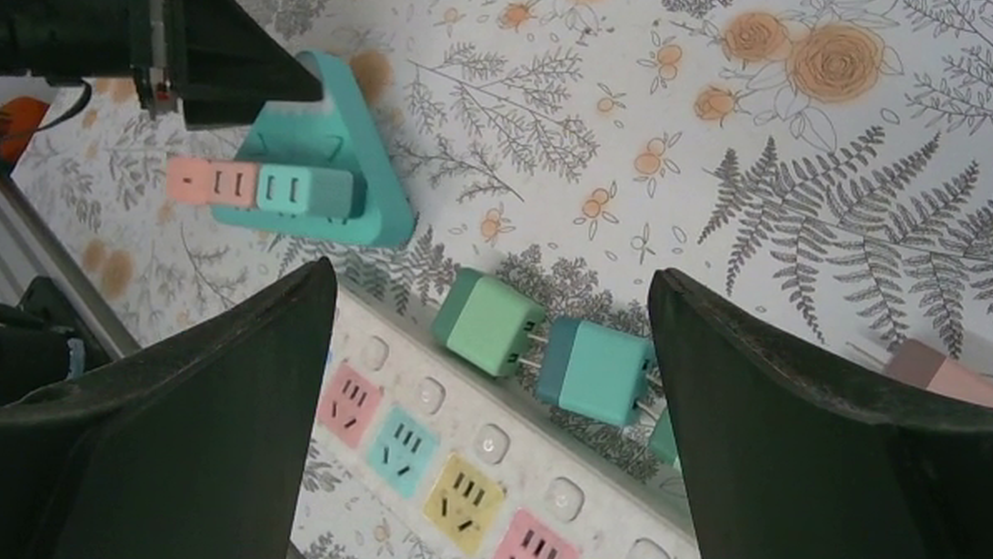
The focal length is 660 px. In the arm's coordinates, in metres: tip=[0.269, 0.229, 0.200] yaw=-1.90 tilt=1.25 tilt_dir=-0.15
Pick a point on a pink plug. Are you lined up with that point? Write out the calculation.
Pink plug: pixel (213, 185)
Spot straight below the gripper: (683, 353)
Offset right in the picture: about -0.242 m
Offset up in the picture: about 0.098 m
Picture right, in the arm's axes = (cos(yaw), sin(yaw)) = (cos(-1.90), sin(-1.90)) = (-0.323, -0.946)
Picture up, in the arm's axes = (-sin(yaw), cos(yaw)) = (0.946, -0.323)
Move = offset right * picture right + offset up * picture up = -0.242 * (-0.323, -0.946) + 0.098 * (0.946, -0.323) = (0.171, 0.197) m
Target = tip + move = (0.269, 0.229) + (0.171, 0.197) = (0.440, 0.426) m
Distance to move = sqrt(0.171^2 + 0.197^2) = 0.261 m
Lined up (within 0.02 m)? 0.261 >= 0.02, so no
